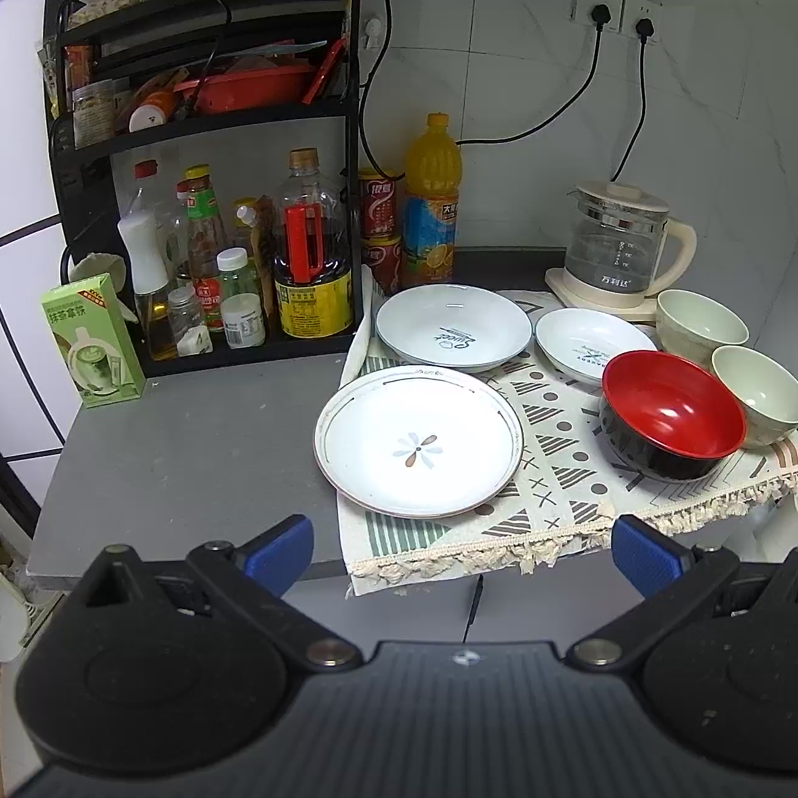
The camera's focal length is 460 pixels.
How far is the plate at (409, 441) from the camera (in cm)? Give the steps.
True span: about 19.3 cm
Opposite edges: (314, 436), (522, 448)
Span in the image = sqrt((522 - 314)^2 + (448 - 436)^2) = 208 px
Depth = focal length * true span / span in the image = 460 * 19.3 / 208 = 42.7 cm
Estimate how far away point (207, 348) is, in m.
0.516
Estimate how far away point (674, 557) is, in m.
0.100
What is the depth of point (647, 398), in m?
0.486
